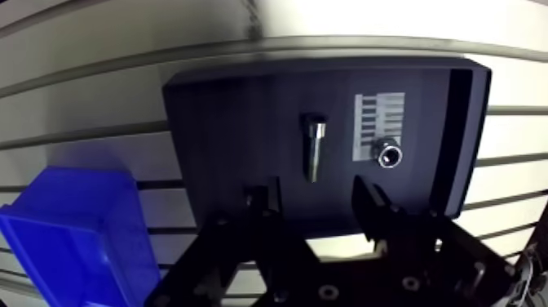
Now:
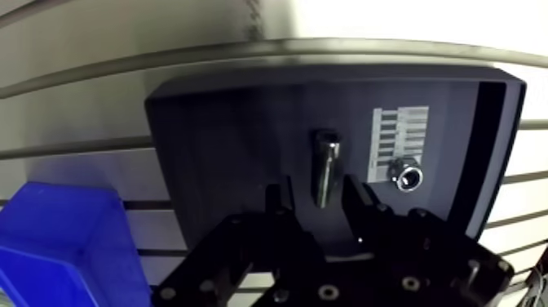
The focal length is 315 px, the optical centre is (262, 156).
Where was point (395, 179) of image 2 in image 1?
[377, 156]
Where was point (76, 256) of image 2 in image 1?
[97, 225]
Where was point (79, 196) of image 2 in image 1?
[97, 177]
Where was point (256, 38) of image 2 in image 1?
[255, 37]
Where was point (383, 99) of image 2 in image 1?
[364, 86]
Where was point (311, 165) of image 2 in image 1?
[303, 144]
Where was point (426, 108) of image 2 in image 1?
[403, 94]
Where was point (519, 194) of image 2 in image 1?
[499, 176]
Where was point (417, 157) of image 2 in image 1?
[397, 138]
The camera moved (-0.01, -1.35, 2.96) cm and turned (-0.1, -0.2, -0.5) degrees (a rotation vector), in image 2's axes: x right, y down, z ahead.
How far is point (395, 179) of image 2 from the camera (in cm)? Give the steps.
In image 1: (377, 156)
Lens distortion: too large to triangulate
Estimated depth ≈ 17.8 cm
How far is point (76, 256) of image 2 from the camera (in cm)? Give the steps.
In image 1: (97, 225)
Lens distortion: too large to triangulate
Estimated depth ≈ 14.5 cm
